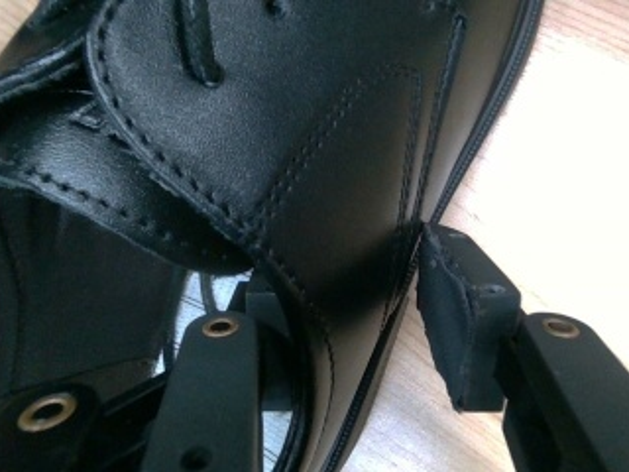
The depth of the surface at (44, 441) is 2.1in.
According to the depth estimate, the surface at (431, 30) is 3.2in from the camera.
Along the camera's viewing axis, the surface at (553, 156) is 5.1in out.
